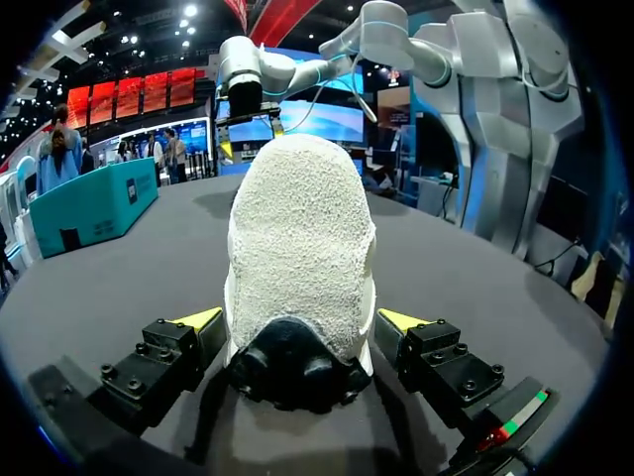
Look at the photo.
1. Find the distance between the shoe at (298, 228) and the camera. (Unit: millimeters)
The depth is 60mm.
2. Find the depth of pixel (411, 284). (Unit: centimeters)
I'd say 19.4cm.
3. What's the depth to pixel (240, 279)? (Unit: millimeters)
61mm or so.
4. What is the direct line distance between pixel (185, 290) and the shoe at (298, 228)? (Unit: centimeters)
Somewhere around 17.7cm.
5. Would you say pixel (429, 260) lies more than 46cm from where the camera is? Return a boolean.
False
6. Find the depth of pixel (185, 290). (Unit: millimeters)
I'd estimate 178mm.
